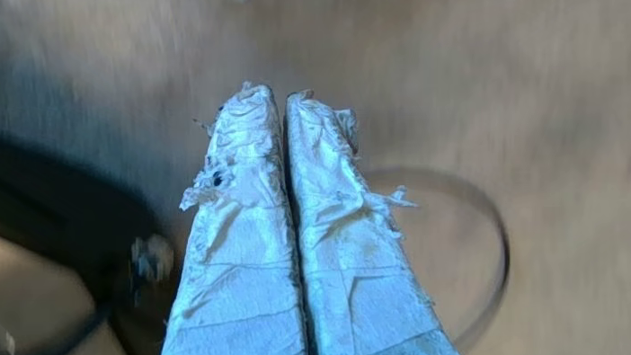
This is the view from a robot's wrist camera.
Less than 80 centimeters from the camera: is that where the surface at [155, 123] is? yes
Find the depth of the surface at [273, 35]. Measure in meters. 0.534 meters
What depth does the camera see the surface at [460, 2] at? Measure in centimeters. 54.6 centimeters
